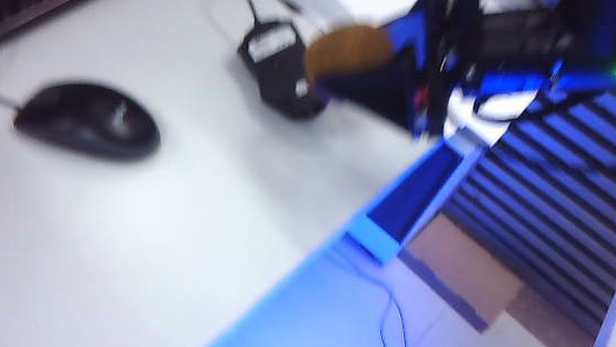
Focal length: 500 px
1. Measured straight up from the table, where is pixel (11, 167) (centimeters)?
0.0 cm
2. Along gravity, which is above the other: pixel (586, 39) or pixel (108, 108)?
pixel (586, 39)
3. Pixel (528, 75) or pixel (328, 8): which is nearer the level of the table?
pixel (328, 8)
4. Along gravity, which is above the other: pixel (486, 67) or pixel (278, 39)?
pixel (486, 67)
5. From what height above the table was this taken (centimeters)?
34.1 cm
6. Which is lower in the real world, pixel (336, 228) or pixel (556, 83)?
pixel (336, 228)
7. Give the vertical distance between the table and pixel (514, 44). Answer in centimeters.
16.8 cm
